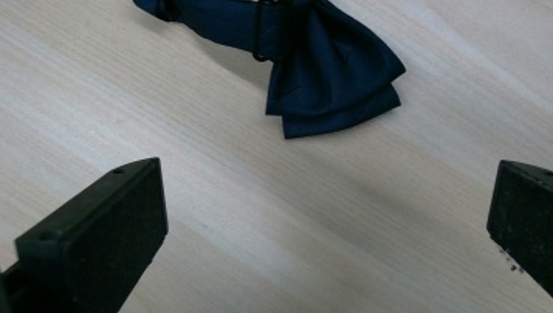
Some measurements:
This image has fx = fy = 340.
What's the camera's distance to pixel x=321, y=257? Round it.
about 15 cm
Relative to the camera, is pixel x=90, y=166 nearer than pixel x=479, y=248? Write 1 for yes and 0 for no.
0
Which has the larger distance to the camera, pixel x=507, y=101 or pixel x=130, y=56?
pixel x=130, y=56
For this image, determine the depth of pixel x=316, y=30. Round it.
about 13 cm
